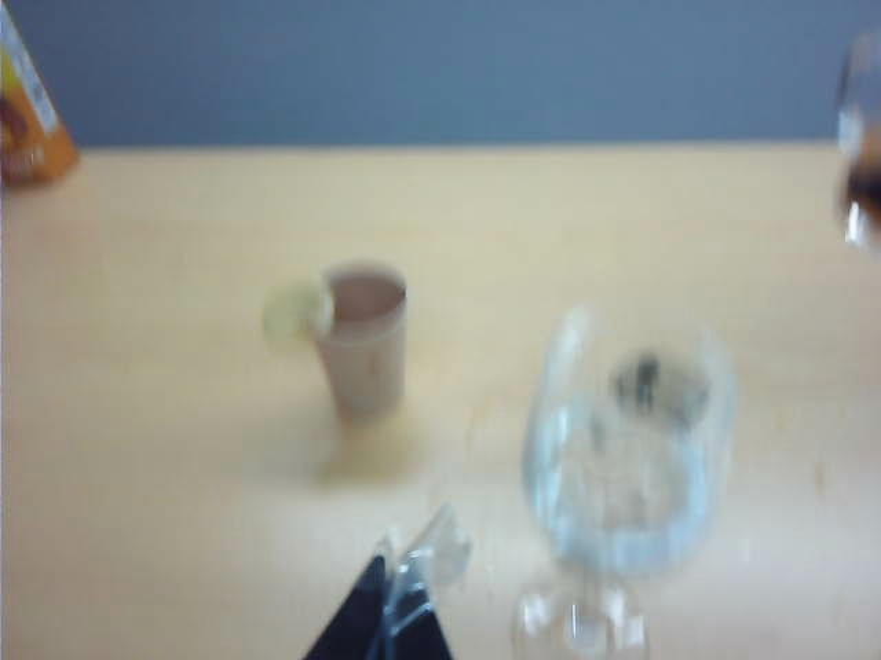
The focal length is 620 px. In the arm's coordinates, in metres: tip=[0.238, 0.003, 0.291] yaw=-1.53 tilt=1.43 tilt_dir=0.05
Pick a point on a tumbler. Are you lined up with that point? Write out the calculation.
Tumbler: pixel (364, 343)
Where the gripper would land if lowered vertically: below the image
Error right in the image ≈ -0.062 m
Error up in the image ≈ 0.267 m
Image right, in the arm's axes = (cos(yaw), sin(yaw)) = (cos(-1.53), sin(-1.53)) = (0.041, -0.999)
Image up, in the arm's axes = (-sin(yaw), cos(yaw)) = (0.999, 0.041)
Move = error right * image right + error up * image up = -0.062 * (0.041, -0.999) + 0.267 * (0.999, 0.041) = (0.264, 0.073) m
Goal = tip + move = (0.238, 0.003) + (0.264, 0.073) = (0.502, 0.076) m
Distance to move = sqrt(0.264^2 + 0.073^2) = 0.274 m
Lined up (within 0.02 m)? 0.274 >= 0.02, so no
